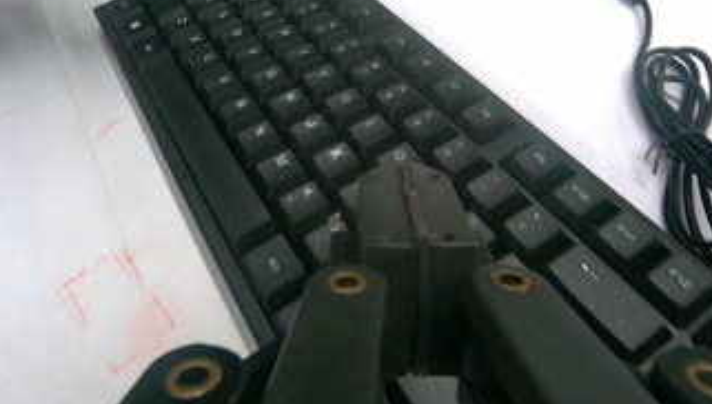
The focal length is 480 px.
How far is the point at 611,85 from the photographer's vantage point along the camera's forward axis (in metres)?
0.225

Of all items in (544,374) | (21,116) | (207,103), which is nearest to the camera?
(544,374)

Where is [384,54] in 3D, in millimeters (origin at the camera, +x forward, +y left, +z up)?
(219, -13, 68)

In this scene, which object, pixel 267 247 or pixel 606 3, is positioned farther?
pixel 606 3

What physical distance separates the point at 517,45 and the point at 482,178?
111mm

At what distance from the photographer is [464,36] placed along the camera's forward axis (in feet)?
0.819

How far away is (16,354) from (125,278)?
0.131 feet

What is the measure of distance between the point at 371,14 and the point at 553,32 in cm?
9.9

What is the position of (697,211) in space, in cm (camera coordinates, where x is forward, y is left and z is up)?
(17.9, -12.7, -0.4)

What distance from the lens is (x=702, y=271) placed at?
0.483ft

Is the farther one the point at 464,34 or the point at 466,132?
the point at 464,34

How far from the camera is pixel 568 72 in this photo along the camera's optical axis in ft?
0.757

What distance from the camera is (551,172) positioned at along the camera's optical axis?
0.170 meters

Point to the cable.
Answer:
(702, 178)

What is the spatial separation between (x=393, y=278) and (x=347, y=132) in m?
0.116

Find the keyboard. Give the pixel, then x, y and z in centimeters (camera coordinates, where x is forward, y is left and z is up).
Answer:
[331,112], at (19.5, 1.0, 3.7)

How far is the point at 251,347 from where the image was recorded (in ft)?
0.523

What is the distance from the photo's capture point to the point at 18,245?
0.188m

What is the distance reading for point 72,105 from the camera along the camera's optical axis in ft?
0.766
